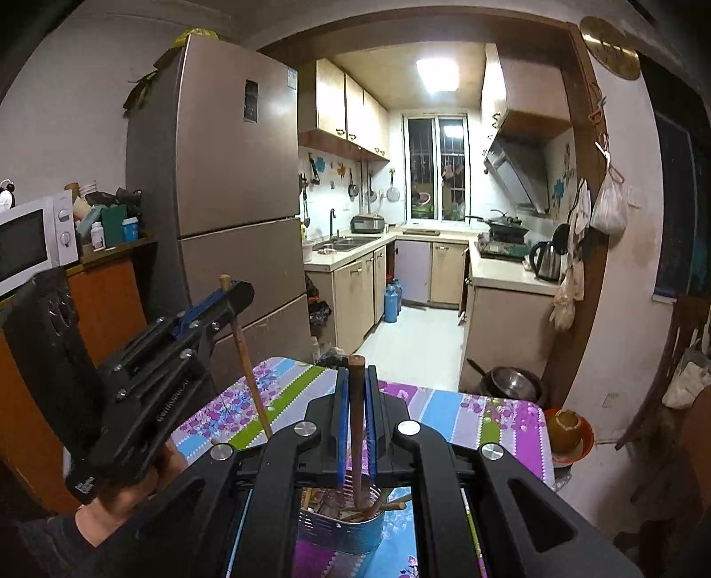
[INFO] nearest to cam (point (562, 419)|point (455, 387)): point (562, 419)
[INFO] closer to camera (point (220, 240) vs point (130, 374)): point (130, 374)
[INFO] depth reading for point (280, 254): 1039 mm
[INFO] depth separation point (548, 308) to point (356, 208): 1962 mm
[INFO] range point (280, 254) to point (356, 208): 2299 mm
